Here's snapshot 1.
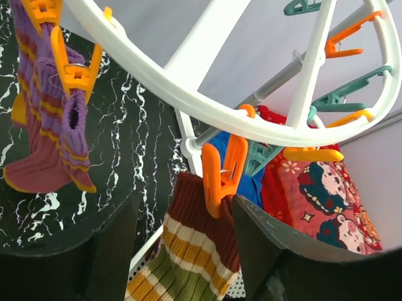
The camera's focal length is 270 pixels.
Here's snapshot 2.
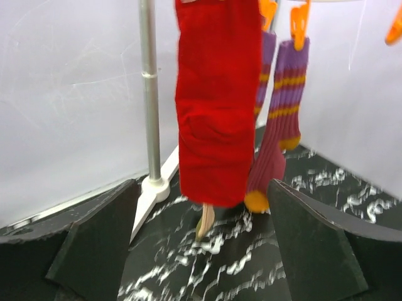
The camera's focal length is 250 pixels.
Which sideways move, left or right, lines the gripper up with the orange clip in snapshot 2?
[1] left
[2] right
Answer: [2]
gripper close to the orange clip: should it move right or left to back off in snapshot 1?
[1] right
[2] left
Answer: [1]
